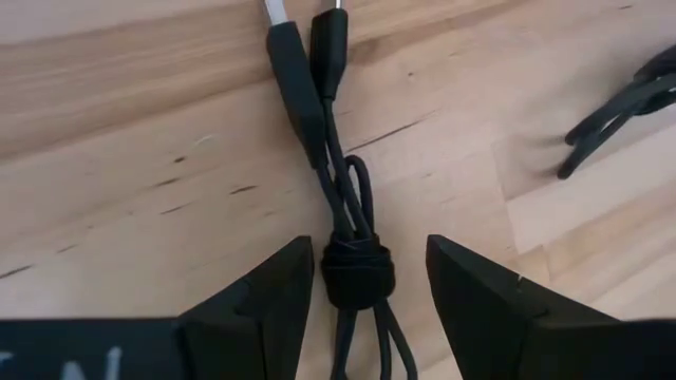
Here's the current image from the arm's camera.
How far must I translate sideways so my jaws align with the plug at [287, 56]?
Roughly 1 in to the left.
